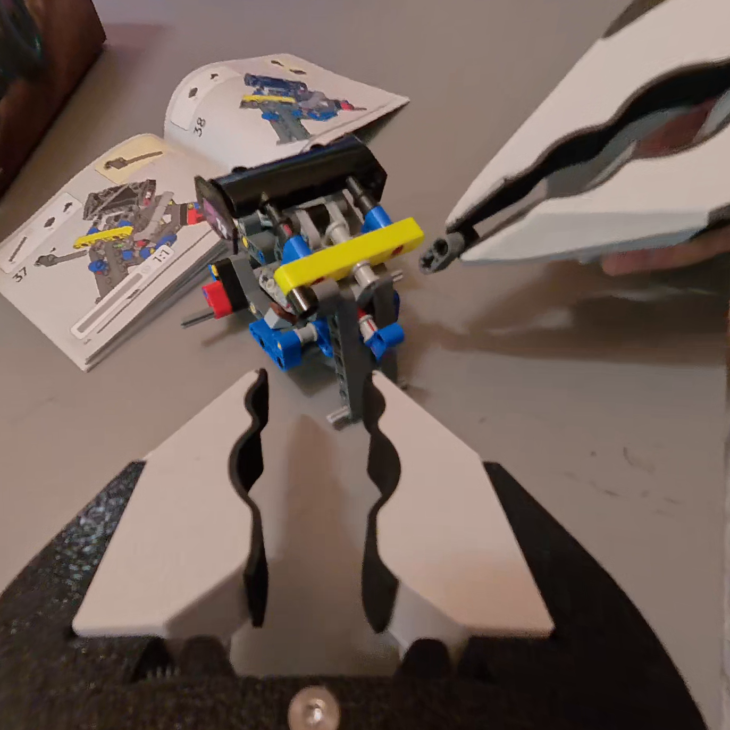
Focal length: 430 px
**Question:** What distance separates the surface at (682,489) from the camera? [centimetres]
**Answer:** 17.1

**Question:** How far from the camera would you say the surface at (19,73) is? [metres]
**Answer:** 0.260

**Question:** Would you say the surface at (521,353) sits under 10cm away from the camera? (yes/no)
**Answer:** No.

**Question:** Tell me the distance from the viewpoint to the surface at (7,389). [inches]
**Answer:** 7.0

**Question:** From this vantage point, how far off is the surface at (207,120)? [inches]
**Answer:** 10.3

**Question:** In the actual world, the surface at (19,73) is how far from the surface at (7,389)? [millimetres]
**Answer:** 205

